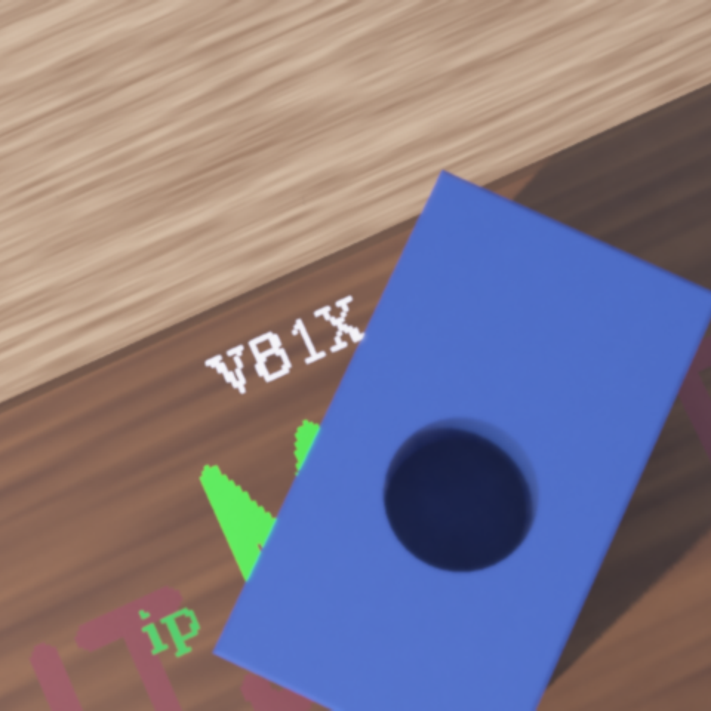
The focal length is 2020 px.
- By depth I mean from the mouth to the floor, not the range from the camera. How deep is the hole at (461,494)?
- ~2.3 centimeters
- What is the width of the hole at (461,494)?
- ~1.8 centimeters
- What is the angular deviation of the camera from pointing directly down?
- ~9°
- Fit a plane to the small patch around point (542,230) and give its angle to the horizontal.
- ~0°
